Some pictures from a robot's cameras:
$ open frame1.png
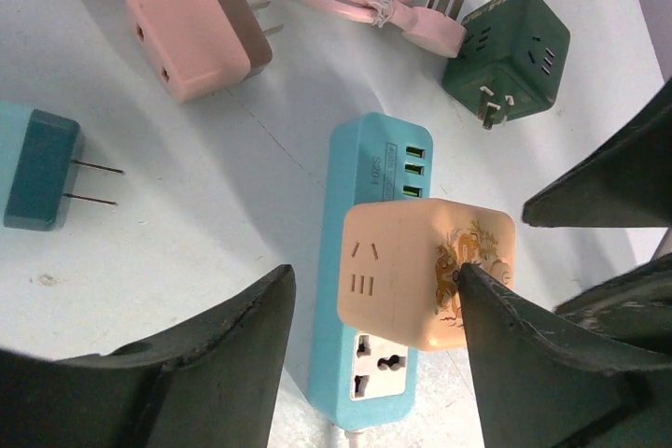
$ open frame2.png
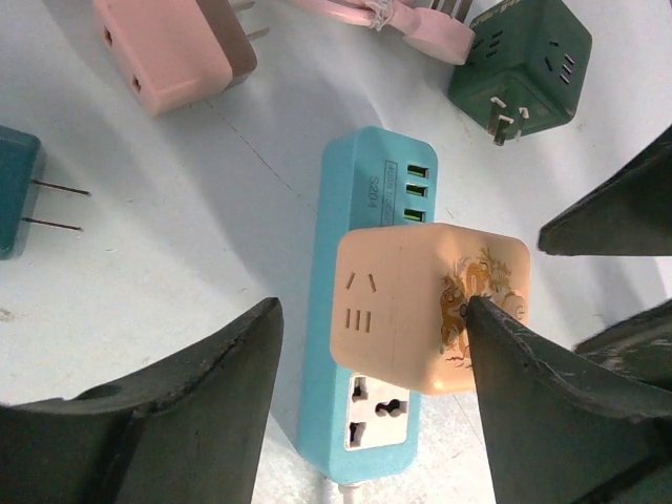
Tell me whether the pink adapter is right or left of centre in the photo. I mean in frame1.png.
left
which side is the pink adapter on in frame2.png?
left
